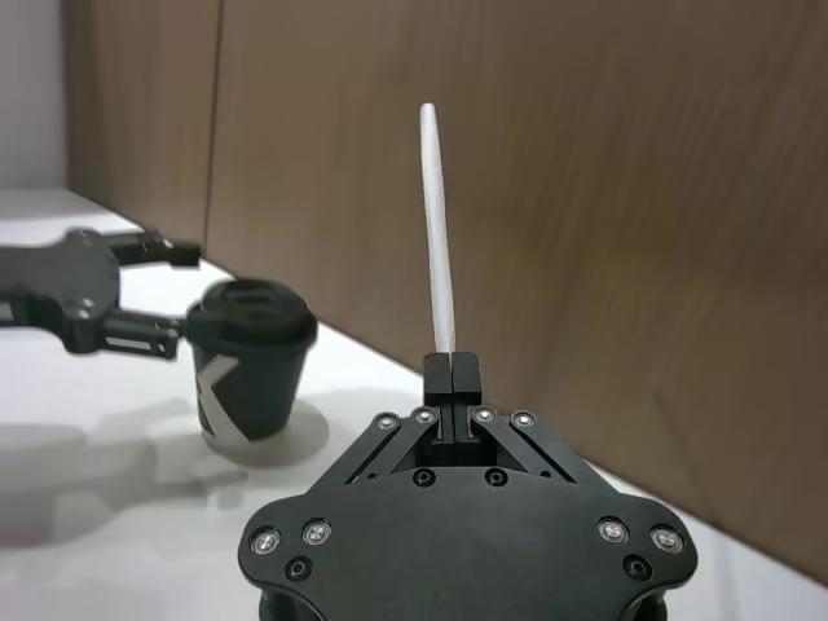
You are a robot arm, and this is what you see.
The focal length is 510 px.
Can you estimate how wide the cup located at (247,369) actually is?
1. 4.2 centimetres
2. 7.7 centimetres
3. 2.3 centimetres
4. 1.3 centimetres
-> 2. 7.7 centimetres
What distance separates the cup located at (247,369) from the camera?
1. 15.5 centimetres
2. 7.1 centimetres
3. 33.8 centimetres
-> 3. 33.8 centimetres
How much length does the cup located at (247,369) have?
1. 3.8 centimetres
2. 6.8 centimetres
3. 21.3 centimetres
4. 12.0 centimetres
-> 4. 12.0 centimetres
